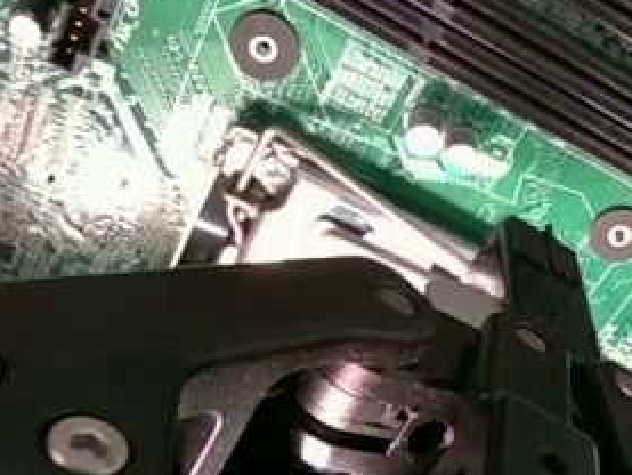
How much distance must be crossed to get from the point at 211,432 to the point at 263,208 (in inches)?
3.28

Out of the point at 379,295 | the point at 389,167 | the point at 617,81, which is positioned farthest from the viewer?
the point at 389,167

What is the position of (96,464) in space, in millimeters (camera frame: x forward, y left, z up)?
(73, 17, -18)

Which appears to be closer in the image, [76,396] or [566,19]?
[76,396]

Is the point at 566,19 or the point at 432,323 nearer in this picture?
the point at 432,323

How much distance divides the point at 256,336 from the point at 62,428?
0.026 meters

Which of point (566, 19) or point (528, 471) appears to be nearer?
point (528, 471)

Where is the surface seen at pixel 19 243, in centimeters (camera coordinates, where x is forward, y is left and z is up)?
(19.2, 5.8, -0.2)

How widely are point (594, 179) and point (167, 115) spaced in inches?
3.13

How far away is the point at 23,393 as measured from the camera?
7.7cm

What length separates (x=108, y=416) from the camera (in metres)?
0.078

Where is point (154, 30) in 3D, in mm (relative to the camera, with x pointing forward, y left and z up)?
(167, 27, 35)

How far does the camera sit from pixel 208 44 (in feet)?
0.545

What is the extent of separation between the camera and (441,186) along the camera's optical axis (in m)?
0.172

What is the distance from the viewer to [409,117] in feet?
0.539

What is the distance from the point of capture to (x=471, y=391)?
0.364 ft

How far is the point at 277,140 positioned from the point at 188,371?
0.287 ft

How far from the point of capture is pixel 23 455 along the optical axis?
0.234ft

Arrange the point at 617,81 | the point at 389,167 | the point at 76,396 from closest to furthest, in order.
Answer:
the point at 76,396 < the point at 617,81 < the point at 389,167

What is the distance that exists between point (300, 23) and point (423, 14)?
0.074 ft

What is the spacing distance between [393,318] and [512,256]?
0.140ft

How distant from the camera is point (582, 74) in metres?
0.152

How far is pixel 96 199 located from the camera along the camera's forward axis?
185 millimetres
